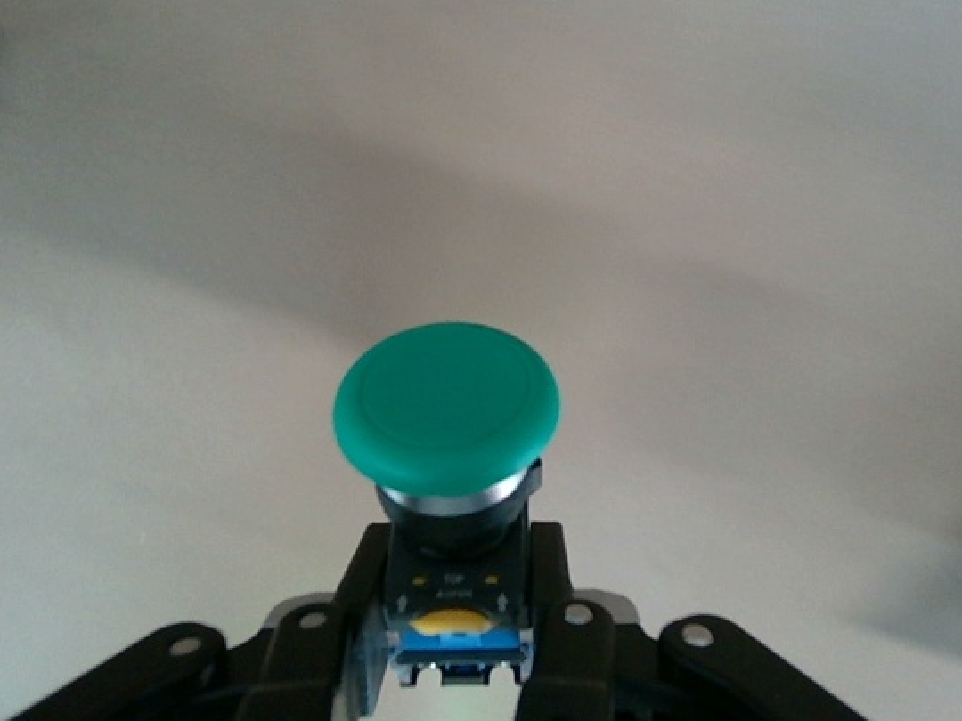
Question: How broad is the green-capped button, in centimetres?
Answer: 3.9 cm

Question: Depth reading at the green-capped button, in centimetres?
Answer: 11.9 cm

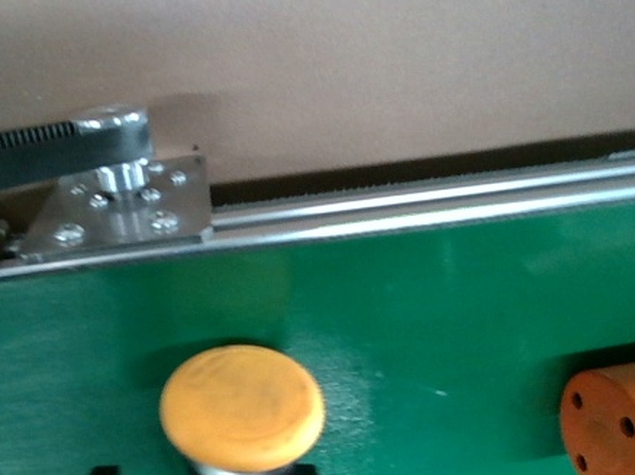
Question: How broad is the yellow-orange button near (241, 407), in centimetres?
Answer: 4.1 cm

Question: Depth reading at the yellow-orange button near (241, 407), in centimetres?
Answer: 13.7 cm

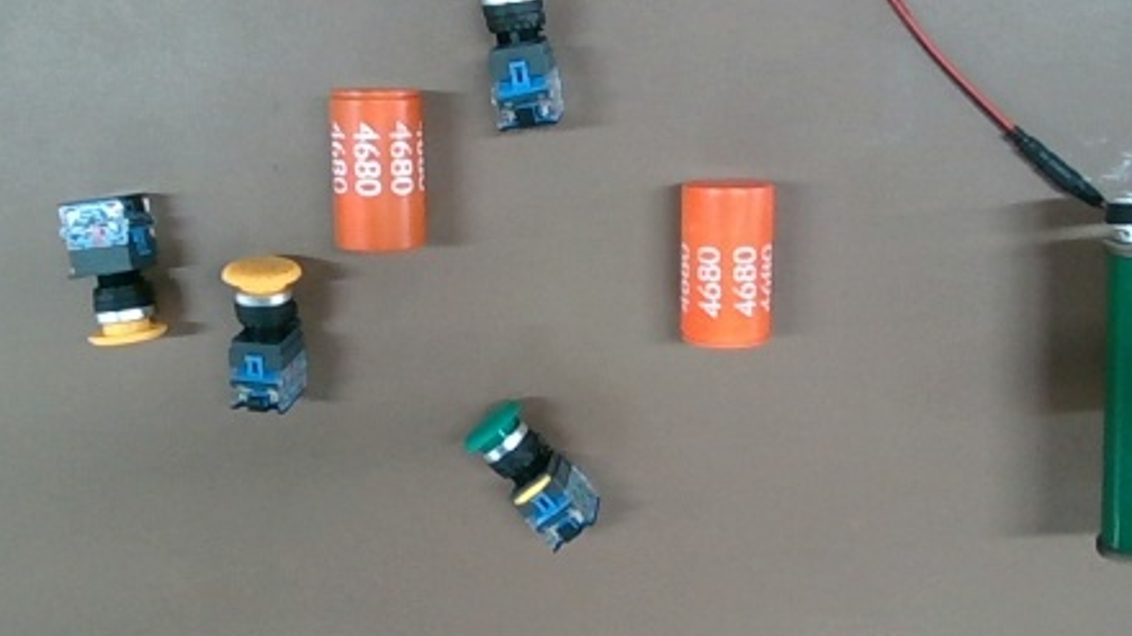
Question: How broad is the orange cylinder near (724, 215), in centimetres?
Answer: 4.4 cm

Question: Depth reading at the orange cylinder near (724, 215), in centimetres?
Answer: 48.5 cm

